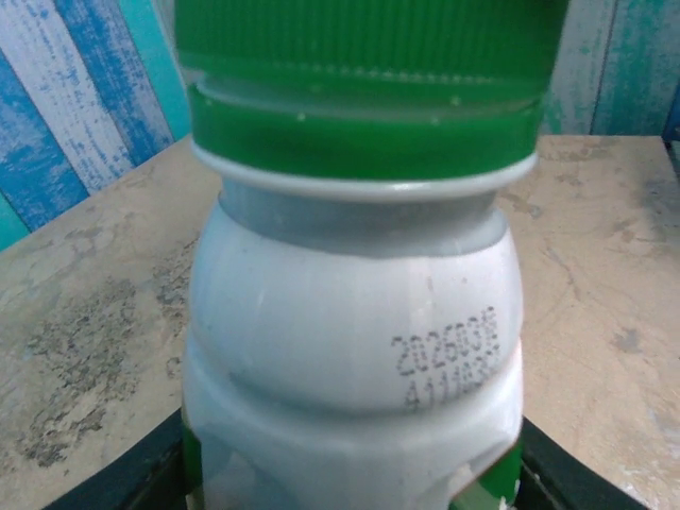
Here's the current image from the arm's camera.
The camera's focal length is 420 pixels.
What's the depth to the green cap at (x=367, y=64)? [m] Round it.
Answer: ~0.05 m
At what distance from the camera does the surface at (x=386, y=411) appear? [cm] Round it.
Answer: ~5 cm
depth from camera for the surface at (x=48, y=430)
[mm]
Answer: ~278 mm
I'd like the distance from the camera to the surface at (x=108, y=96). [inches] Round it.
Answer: ~24 in
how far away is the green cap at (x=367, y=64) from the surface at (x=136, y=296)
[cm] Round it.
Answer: ~39 cm
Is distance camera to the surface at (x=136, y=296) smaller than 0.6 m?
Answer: Yes
